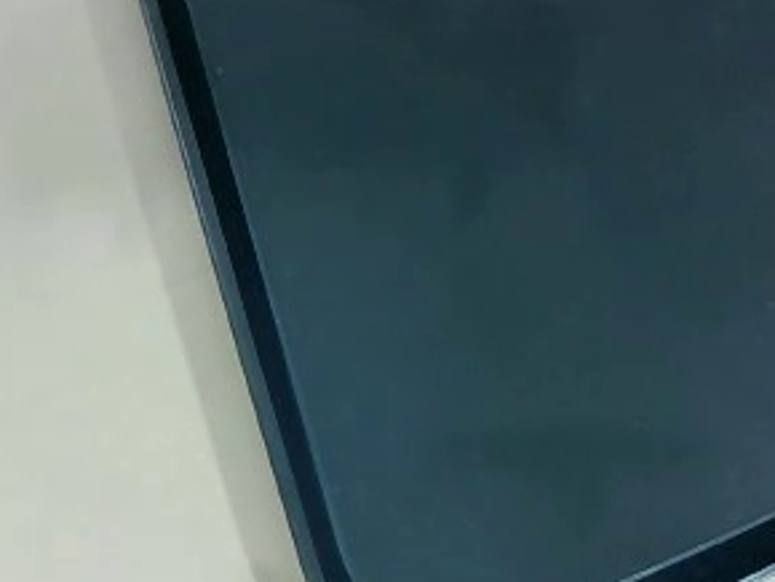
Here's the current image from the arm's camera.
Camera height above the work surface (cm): 26.9
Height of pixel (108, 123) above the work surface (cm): 0.0
